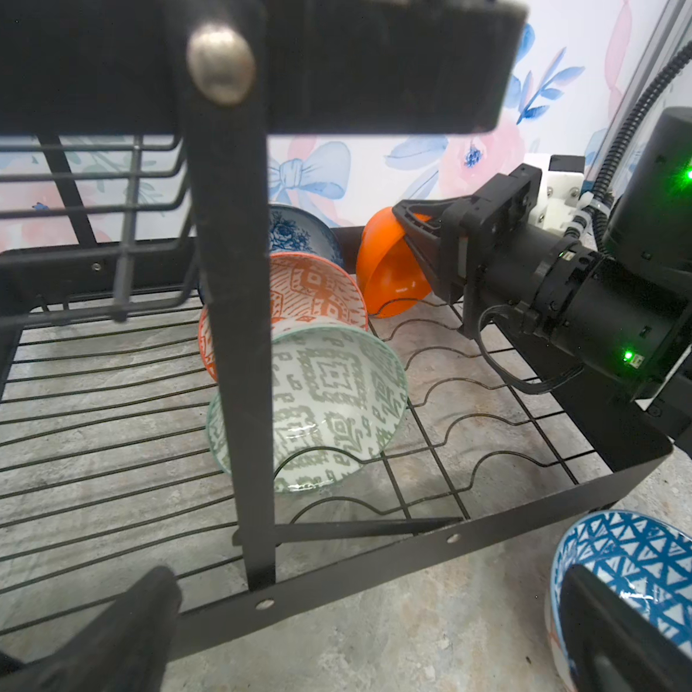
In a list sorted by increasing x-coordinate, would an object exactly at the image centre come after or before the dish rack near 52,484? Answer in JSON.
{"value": "after"}
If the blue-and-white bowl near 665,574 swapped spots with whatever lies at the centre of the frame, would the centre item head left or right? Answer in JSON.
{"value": "right"}
